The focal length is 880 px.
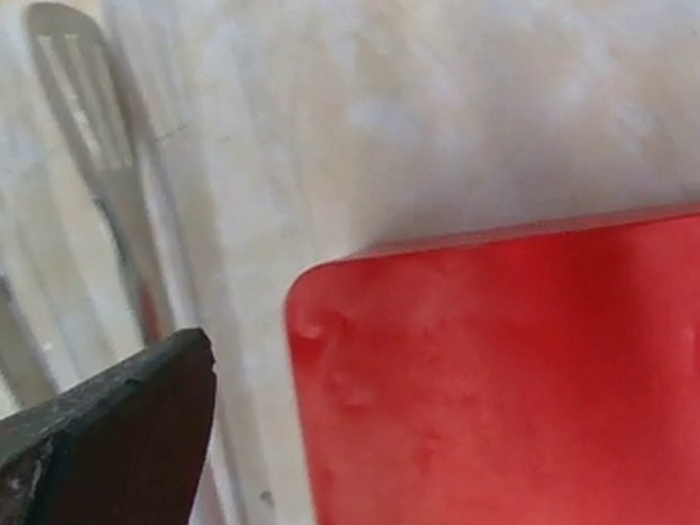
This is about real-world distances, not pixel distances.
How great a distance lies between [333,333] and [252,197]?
0.09 meters

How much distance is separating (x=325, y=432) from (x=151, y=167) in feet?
0.42

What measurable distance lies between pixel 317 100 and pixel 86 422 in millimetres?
201

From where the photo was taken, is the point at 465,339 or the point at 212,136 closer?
the point at 465,339

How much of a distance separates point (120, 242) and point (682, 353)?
0.19 metres

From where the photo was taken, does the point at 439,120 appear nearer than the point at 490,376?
No

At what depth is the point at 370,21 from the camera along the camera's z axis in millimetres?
288

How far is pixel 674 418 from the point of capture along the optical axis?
209mm

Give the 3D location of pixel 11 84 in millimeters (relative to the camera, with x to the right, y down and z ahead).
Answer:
(-114, -62, 320)

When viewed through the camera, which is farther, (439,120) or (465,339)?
(439,120)

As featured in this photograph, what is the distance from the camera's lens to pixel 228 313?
30.9 cm

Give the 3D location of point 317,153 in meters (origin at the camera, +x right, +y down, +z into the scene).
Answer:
(-0.010, -0.037, 0.296)

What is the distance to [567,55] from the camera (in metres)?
0.27

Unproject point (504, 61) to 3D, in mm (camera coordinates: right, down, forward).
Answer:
(50, -65, 278)

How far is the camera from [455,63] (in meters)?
0.28

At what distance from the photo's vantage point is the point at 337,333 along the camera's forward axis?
22.4cm

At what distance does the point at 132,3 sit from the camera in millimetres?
307

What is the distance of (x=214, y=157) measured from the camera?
305 millimetres

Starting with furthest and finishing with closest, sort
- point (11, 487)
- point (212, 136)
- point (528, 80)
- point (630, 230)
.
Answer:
point (212, 136)
point (528, 80)
point (630, 230)
point (11, 487)

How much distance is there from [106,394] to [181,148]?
0.20m

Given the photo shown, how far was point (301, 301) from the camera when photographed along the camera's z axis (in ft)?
0.74

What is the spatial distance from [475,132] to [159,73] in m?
0.11

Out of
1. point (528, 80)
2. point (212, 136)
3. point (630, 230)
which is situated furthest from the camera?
point (212, 136)
